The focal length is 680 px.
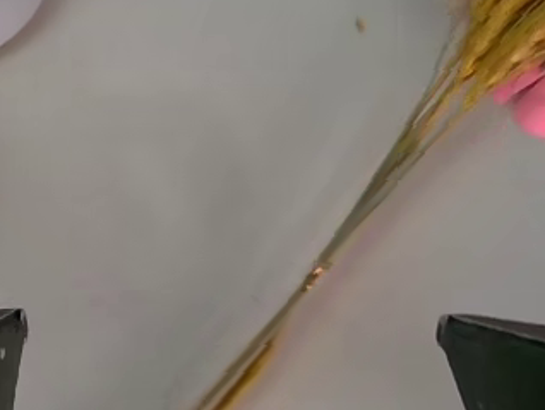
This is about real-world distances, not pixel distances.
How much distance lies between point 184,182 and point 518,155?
11.2 centimetres

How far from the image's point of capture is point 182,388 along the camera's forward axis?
211 mm

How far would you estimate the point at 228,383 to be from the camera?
0.693ft

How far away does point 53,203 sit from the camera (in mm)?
239

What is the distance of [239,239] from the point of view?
23.2cm

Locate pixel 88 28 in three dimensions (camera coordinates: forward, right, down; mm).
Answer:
(269, -74, -71)

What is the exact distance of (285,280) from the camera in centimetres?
22.6

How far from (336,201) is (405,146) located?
0.031 meters

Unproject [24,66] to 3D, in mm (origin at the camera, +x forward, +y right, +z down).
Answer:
(262, -98, -55)

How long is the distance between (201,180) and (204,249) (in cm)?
2.6

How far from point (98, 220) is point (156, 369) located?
0.191ft

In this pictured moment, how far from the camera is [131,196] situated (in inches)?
9.43

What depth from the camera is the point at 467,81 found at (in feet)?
0.817

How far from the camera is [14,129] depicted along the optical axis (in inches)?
9.88

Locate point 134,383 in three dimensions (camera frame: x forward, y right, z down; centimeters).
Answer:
(21.1, -4.4, 5.8)

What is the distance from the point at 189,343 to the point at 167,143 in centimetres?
7.5

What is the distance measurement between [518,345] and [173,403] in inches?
5.68

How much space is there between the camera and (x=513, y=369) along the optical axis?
87mm
